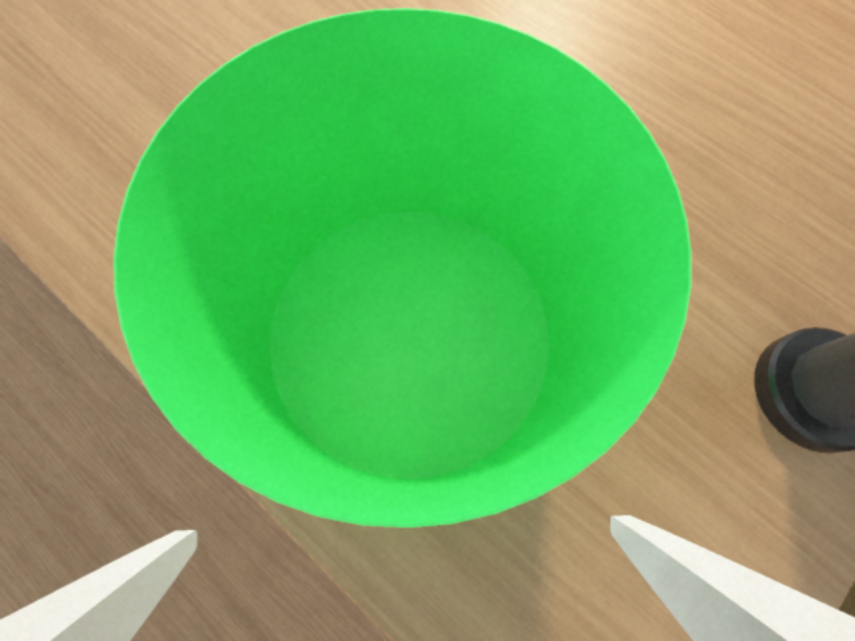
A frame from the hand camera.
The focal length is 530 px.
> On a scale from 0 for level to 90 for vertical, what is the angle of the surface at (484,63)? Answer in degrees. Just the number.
86
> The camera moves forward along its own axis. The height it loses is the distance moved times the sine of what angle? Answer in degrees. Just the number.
71
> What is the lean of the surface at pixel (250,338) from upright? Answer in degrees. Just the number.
11
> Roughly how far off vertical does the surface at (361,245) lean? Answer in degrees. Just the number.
90
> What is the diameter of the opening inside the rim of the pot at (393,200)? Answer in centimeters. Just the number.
25
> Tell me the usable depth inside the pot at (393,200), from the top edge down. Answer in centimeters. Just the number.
17
